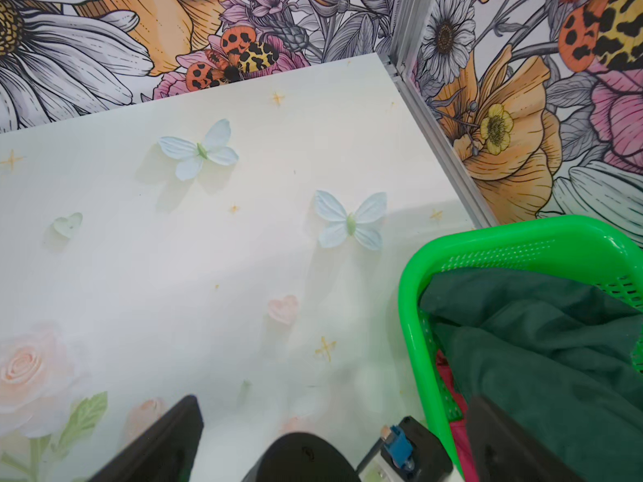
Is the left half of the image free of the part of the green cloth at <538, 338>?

yes

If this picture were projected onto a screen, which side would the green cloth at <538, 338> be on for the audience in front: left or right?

right

